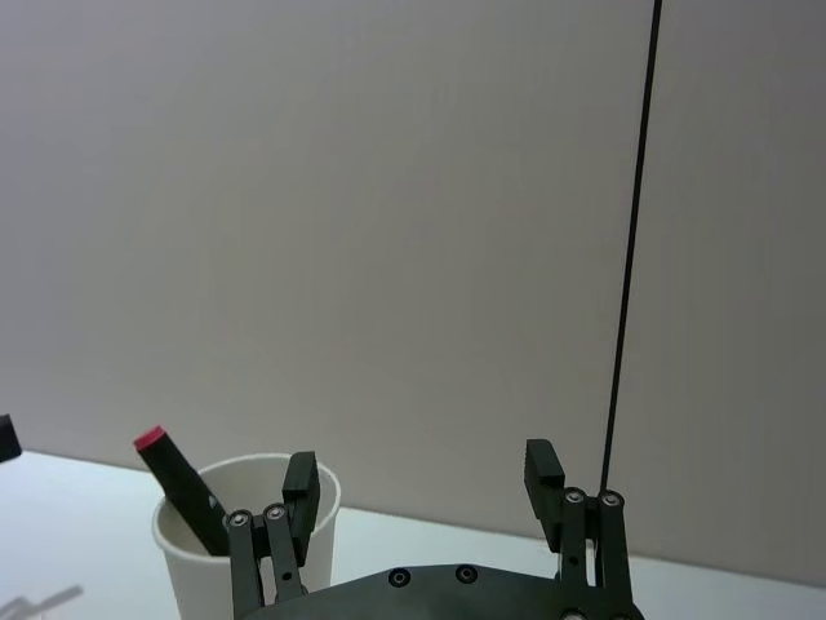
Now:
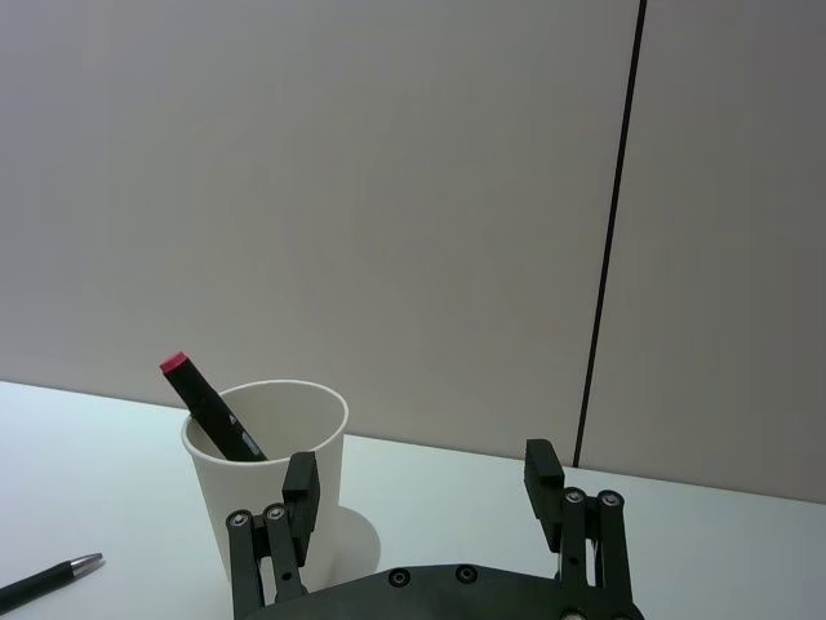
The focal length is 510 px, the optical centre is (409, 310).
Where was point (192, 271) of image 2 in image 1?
[185, 332]
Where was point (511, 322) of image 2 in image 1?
[521, 386]
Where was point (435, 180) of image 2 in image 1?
[438, 236]
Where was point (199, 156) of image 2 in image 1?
[194, 214]
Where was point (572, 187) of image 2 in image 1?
[582, 243]
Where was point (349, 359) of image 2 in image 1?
[347, 425]
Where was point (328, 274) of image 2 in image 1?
[326, 335]
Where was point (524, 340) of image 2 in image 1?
[536, 405]
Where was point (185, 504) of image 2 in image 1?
[164, 591]
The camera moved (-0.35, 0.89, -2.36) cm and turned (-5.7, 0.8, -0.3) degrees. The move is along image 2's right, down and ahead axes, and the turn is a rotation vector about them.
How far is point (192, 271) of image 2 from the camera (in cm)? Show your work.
Match in image 1: (185, 332)
Lens distortion: small
With the camera's turn undone = (185, 332) rotated by (5.7, -0.8, 0.3) degrees = (176, 280)
Shift in x = 176 - 192 = -16 px
Pixels from centre = 176 - 409 = -233 px
Depth = (focal length × move right - pixels from centre × move ahead) / shift = (510 × (-0.35) - (-233) × (-2.36)) / (-16) = (-178.5 - 549.88) / (-16) = -728.38 / (-16) = 45.5 cm
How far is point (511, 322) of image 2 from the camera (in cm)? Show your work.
Match in image 1: (521, 386)
Lens distortion: small
With the camera's turn undone = (521, 386) rotated by (5.7, -0.8, 0.3) degrees = (512, 335)
Shift in y = 335 - 322 = 13 px
Pixels from centre = 335 - 310 = 25 px
Depth = (focal length × move down - pixels from centre × move ahead) / shift = (510 × 0.89 - 25 × (-2.36)) / 13 = (453.9 - (-59)) / 13 = 512.9 / 13 = 39.5 cm
